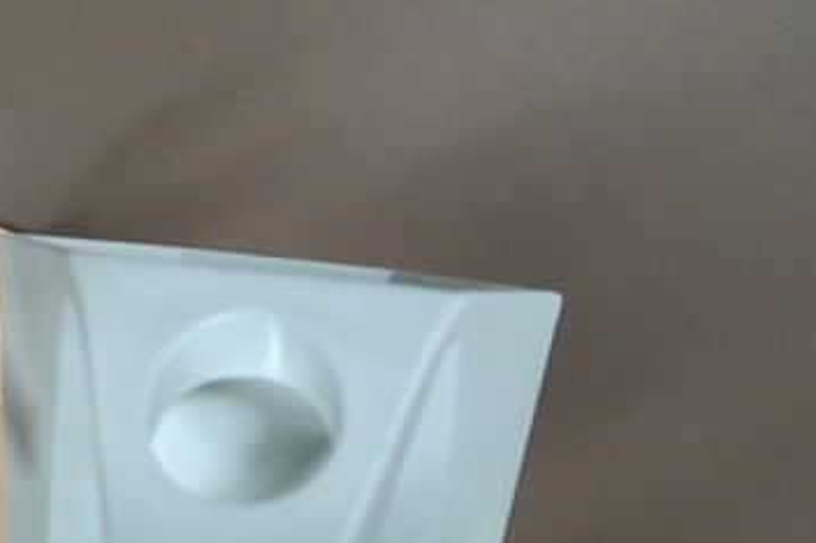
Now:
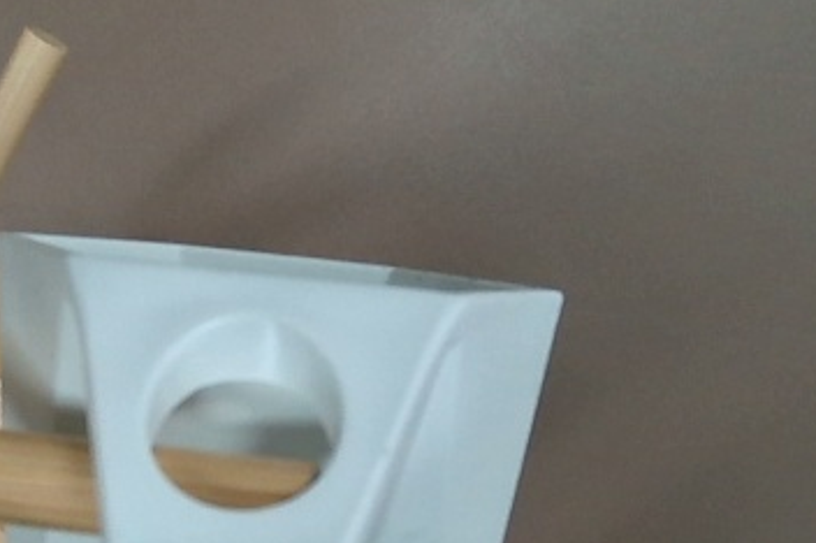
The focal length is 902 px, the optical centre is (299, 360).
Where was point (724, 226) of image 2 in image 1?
[661, 238]
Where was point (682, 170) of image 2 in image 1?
[622, 180]
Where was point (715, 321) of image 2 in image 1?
[644, 333]
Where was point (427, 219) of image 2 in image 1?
[358, 213]
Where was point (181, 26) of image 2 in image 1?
[125, 9]
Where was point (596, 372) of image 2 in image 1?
hidden
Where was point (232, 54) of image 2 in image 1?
[174, 39]
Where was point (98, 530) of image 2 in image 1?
moved
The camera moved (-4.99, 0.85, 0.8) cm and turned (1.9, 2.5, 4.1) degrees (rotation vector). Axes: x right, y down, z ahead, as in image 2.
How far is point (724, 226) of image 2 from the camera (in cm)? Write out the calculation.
Same point in image 1: (661, 238)
Lens distortion: small
Corrected for the turn = (661, 238) rotated by (-1.9, -2.5, -4.1) degrees = (606, 246)
Parallax in x = 606 − 724 = -118 px
Pixels from centre = 606 − 299 = 307 px
Depth = (focal length × move right − pixels from centre × move ahead) / parallax = (902 × (-4.99) − 307 × 0.8) / (-118) = (-4500.98 − 245.6) / (-118) = -4746.58 / (-118) = 40.2 cm
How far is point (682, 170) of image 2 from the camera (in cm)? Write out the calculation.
Same point in image 1: (622, 180)
Lens distortion: small
Corrected for the turn = (622, 180) rotated by (-1.9, -2.5, -4.1) degrees = (564, 192)
Parallax in x = 564 − 682 = -118 px
Pixels from centre = 564 − 299 = 265 px
Depth = (focal length × move right − pixels from centre × move ahead) / parallax = (902 × (-4.99) − 265 × 0.8) / (-118) = (-4500.98 − 212) / (-118) = -4712.98 / (-118) = 39.9 cm
